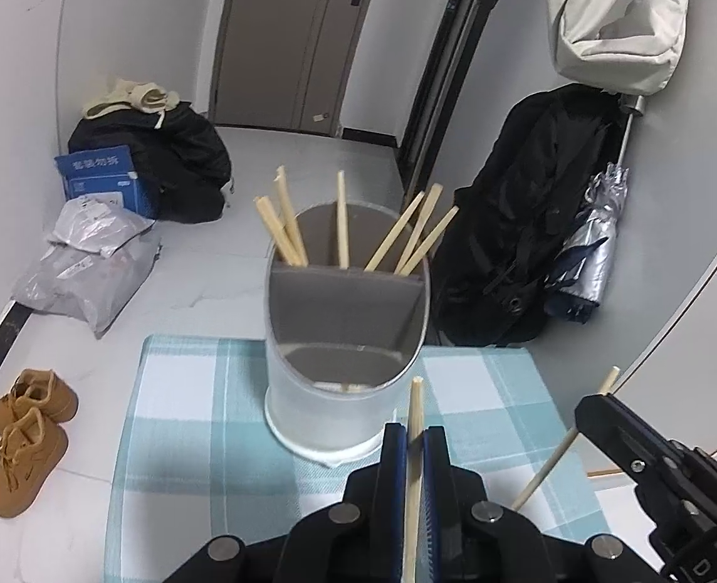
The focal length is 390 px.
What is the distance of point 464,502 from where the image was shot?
0.073 meters

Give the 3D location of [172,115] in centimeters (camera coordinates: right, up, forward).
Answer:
(-60.4, 57.3, 103.9)

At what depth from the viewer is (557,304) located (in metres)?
0.475

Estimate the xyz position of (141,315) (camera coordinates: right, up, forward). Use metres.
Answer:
(-0.590, -0.044, 0.931)

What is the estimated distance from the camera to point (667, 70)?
0.293 metres

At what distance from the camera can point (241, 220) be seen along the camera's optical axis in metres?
1.371

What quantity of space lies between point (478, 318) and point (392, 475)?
1.646ft

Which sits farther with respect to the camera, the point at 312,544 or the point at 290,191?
the point at 290,191

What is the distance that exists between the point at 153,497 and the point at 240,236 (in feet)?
3.727

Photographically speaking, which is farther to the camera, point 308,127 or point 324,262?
point 308,127

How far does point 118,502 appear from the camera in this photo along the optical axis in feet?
0.738

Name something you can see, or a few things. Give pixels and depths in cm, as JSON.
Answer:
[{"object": "black bag", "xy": [173, 155], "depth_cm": 108.1}, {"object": "black coat", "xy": [531, 211], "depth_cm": 45.7}, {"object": "white utensil holder", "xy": [324, 412], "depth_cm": 24.6}, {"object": "teal checked cloth", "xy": [192, 418], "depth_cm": 30.3}]

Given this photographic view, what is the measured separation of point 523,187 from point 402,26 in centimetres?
204.8

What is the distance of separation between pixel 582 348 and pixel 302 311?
43.1cm

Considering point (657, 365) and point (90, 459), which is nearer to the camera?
point (657, 365)

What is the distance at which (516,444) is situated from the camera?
337 millimetres

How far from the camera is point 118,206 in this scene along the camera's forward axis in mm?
1029

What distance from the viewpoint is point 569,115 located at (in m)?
0.412
